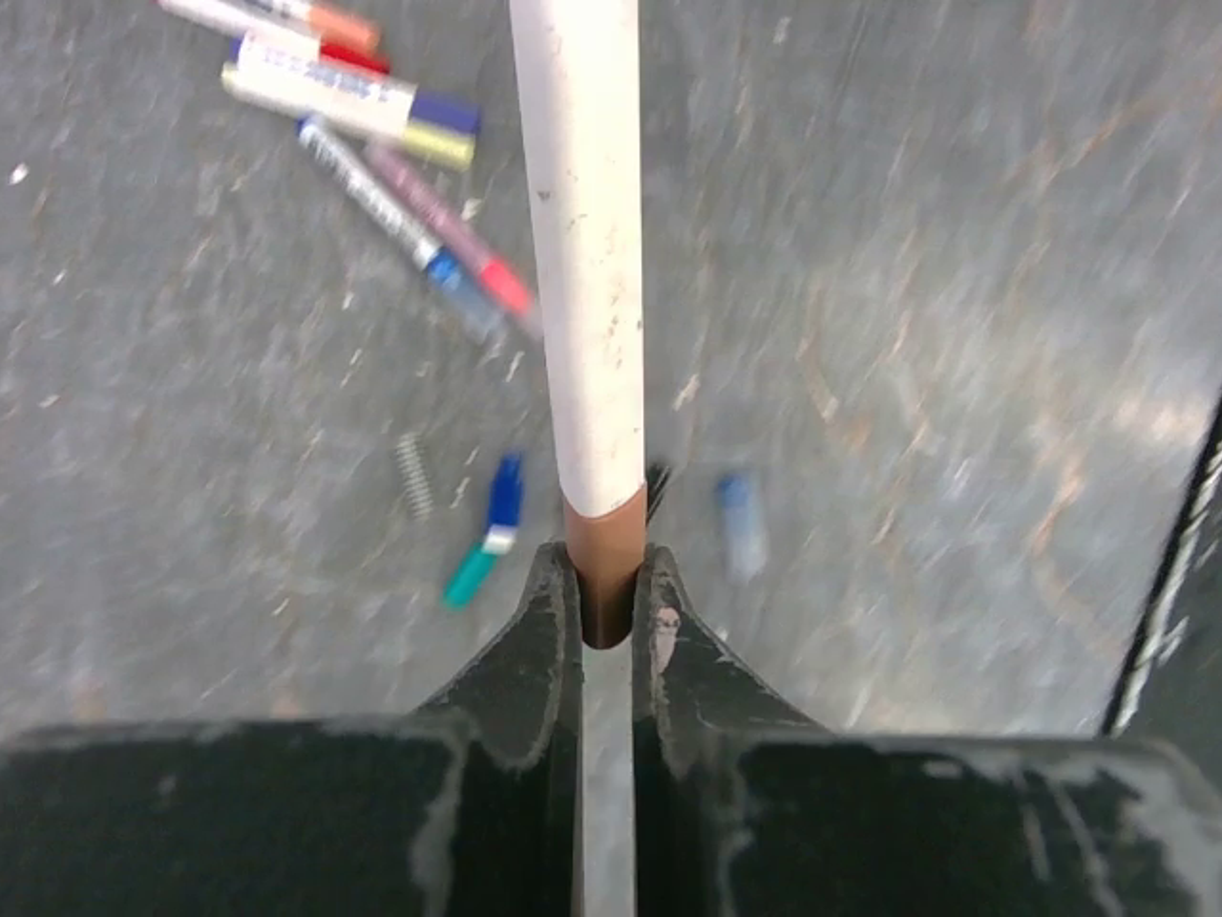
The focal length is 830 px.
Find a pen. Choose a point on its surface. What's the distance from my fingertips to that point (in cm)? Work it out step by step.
Where the fingertips would meet: at (613, 564), depth ≈ 14.9 cm
Pen: at (478, 316), depth ≈ 36.9 cm
Ahead = object depth - fingertip depth = 36.9 - 14.9 = 22.0 cm
Right of the fingertips ≈ -6.3 cm
Down from the fingertips ≈ -8.3 cm
Total distance = √(ahead² + right² + down²) = √(22.0² + (-6.3)² + (-8.3)²) = 24.3 cm
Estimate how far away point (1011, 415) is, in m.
0.35
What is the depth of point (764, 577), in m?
0.36
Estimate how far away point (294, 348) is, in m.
0.38
